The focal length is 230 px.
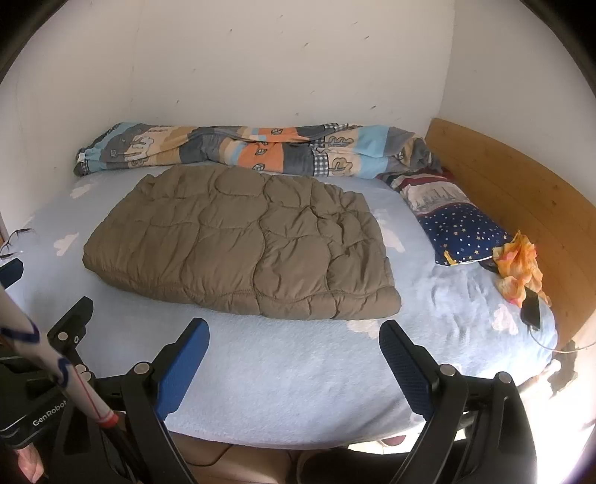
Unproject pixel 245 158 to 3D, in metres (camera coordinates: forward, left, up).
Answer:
(0.809, 0.186, 0.375)

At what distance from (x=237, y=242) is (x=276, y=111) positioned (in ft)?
3.760

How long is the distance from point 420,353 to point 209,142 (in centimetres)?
96.5

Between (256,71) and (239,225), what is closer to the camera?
(239,225)

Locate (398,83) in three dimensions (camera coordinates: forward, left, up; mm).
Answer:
(962, -619, 1030)

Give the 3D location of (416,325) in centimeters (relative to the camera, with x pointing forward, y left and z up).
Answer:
(35.5, -21.8, -12.2)

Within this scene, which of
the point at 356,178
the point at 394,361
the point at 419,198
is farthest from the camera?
the point at 356,178

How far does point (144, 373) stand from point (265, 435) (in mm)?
255

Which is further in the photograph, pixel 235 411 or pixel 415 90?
pixel 415 90

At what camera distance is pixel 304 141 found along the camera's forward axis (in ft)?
2.960

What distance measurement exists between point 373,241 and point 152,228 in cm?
36.7

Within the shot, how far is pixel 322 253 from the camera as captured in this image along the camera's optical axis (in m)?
0.336

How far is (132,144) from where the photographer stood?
767 mm

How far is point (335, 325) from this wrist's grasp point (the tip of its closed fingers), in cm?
23.8

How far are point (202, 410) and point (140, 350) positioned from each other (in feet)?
0.427

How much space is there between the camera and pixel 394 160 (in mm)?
838

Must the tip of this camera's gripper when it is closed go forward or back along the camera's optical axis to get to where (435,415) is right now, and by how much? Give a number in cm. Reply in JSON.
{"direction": "back", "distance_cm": 8.3}

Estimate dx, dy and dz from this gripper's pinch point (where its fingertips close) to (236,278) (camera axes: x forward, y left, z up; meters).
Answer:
(0.164, 0.077, 0.008)

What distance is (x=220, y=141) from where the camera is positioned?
2.633ft

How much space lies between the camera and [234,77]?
971mm

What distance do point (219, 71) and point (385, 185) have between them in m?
1.111

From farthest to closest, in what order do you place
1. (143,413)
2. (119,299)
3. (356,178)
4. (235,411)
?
1. (356,178)
2. (119,299)
3. (235,411)
4. (143,413)

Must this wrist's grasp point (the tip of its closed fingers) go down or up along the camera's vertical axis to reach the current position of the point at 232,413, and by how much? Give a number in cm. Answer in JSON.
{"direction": "down", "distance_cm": 16.6}

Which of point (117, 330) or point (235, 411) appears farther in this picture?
point (117, 330)

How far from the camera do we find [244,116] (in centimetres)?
113.2

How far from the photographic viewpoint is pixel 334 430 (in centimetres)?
24.5

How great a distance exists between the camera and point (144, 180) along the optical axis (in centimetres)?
43.1
